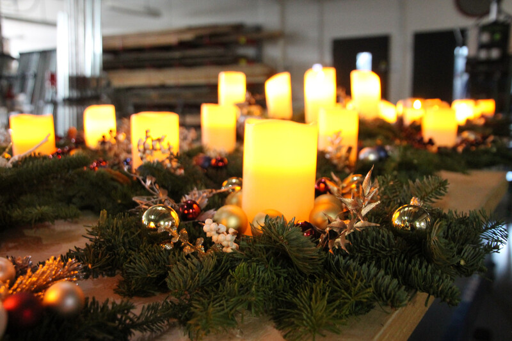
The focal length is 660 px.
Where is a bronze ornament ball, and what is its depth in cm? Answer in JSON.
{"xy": [64, 298], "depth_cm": 66.7}
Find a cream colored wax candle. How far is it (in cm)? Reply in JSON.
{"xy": [279, 168], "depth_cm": 91.3}
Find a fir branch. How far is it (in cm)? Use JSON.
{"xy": [110, 244], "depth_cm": 83.8}
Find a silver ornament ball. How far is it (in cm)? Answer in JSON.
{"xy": [160, 218], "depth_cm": 84.1}
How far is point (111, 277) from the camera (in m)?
0.838
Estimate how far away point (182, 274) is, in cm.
75.7
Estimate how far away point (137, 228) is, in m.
0.870
